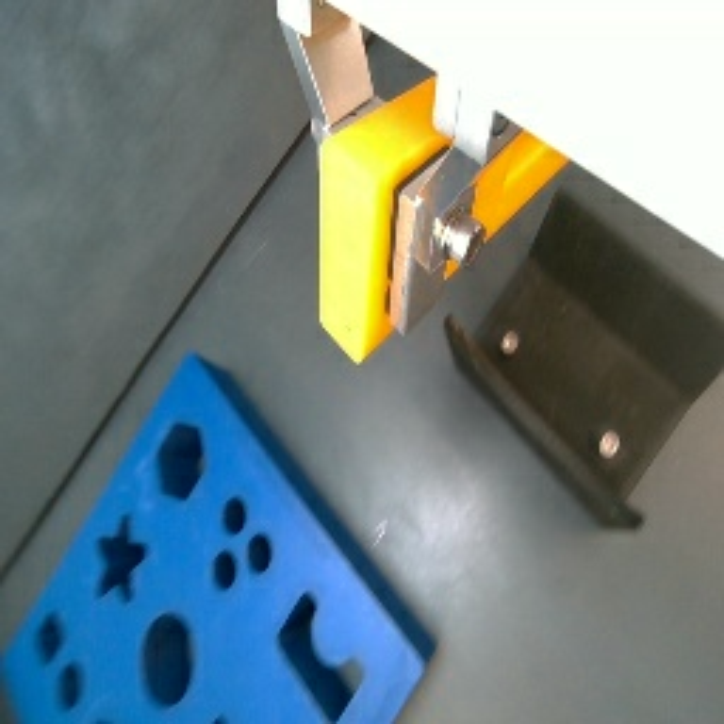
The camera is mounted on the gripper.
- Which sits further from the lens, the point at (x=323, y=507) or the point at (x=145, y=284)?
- The point at (x=145, y=284)
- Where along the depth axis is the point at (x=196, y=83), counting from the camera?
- 14.0 inches
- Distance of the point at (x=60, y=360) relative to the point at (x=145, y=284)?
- 3.4 inches
